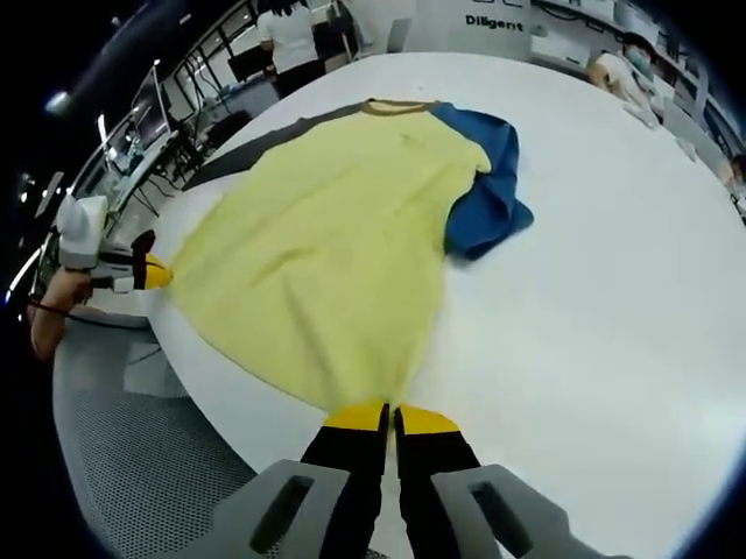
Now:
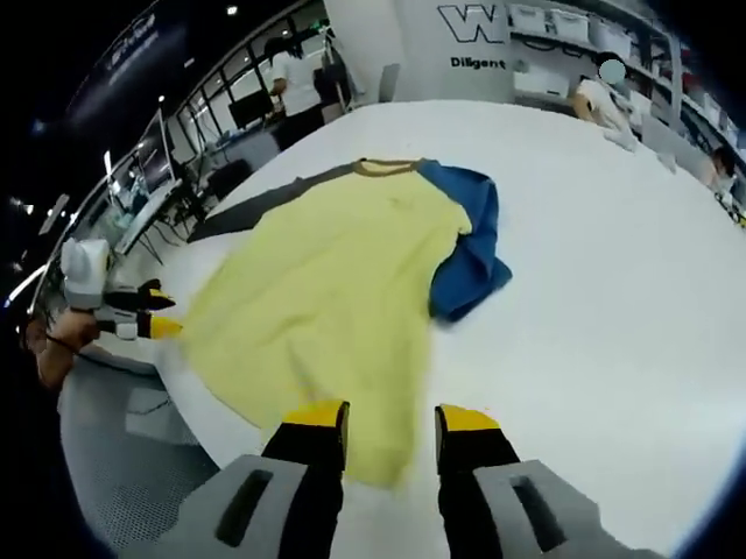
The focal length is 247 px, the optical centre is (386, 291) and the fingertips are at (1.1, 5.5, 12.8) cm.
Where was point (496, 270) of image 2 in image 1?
[516, 212]
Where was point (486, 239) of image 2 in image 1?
[506, 180]
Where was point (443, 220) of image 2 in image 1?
[459, 158]
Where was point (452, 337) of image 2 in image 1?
[468, 276]
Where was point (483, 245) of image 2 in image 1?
[502, 185]
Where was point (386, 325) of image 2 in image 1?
[394, 260]
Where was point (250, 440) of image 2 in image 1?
[244, 388]
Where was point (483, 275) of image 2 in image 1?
[503, 215]
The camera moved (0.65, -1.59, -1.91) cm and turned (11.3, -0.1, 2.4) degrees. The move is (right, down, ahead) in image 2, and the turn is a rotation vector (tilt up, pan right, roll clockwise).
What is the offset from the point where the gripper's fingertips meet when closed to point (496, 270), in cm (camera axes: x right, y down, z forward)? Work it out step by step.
Match in image 1: (516, 212)
Lens distortion: too large to triangulate
Depth ≈ 20.9 cm
Right of the camera ≈ 10.0 cm
Down from the camera ≈ -1.9 cm
Offset = (right, down, depth) − fingertips = (10.0, -1.9, 20.9) − (1.1, 5.5, 12.8) = (8.9, -7.4, 8.1) cm
Is that point where the fingertips would close? no
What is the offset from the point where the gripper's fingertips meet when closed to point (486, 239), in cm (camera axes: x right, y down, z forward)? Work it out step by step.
Match in image 1: (506, 180)
Lens distortion: too large to triangulate
Depth ≈ 23.0 cm
Right of the camera ≈ 10.1 cm
Down from the camera ≈ -5.3 cm
Offset = (right, down, depth) − fingertips = (10.1, -5.3, 23.0) − (1.1, 5.5, 12.8) = (9.0, -10.8, 10.2) cm
Is that point where the fingertips would close? no
